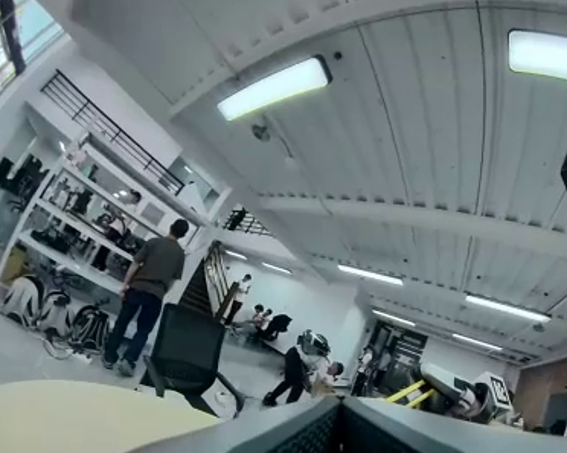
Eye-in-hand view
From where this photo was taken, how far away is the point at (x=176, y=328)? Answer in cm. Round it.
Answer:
The depth is 126 centimeters.
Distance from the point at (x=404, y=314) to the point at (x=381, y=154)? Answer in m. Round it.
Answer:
~3.64 meters
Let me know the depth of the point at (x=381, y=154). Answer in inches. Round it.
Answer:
Depth: 79 inches.
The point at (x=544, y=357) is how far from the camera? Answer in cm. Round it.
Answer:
I'd say 215 centimeters.
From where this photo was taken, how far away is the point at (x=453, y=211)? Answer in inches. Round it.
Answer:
Close to 77 inches.
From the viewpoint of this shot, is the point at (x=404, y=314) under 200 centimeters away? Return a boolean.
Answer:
False
